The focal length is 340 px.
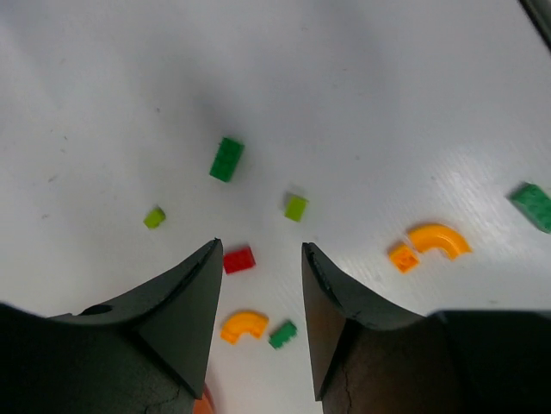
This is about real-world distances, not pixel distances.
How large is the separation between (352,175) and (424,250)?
0.075m

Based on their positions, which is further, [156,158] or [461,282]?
[156,158]

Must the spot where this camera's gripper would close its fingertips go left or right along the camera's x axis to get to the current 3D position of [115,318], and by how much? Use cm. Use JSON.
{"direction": "left", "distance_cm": 2.5}

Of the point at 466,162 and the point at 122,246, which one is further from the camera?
the point at 122,246

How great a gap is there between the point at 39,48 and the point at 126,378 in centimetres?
32.7

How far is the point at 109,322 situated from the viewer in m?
0.062

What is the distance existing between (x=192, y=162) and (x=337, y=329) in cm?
22.6

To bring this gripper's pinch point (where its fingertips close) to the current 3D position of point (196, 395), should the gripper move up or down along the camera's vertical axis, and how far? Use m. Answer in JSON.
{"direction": "down", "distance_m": 0.042}

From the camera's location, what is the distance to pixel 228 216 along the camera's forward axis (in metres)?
0.274

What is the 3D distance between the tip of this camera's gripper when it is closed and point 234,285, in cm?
14.4

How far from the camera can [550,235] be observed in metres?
0.231

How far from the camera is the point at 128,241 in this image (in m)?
0.296

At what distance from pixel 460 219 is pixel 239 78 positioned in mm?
193

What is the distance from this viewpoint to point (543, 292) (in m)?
0.238

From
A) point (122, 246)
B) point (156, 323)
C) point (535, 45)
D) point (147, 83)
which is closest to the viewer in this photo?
point (156, 323)

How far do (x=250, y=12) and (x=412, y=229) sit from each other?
20.0 centimetres

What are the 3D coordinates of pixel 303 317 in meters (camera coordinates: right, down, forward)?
(0.024, 0.089, 0.276)

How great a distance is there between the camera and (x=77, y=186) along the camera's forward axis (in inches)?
11.68

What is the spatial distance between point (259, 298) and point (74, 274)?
17.8cm

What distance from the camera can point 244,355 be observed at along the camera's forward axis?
292mm

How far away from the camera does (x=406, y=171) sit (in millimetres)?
242

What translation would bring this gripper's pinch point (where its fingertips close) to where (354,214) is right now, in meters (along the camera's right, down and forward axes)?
(0.066, -0.014, 0.105)

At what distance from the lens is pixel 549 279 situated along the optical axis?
235 millimetres

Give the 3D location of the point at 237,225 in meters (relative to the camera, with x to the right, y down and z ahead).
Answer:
(-0.030, 0.013, 0.274)

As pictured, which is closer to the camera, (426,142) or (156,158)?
(426,142)

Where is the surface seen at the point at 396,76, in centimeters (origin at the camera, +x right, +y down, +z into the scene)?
(8.5, -9.3, 23.4)

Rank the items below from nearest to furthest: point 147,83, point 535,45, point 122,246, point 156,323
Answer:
point 156,323, point 535,45, point 147,83, point 122,246
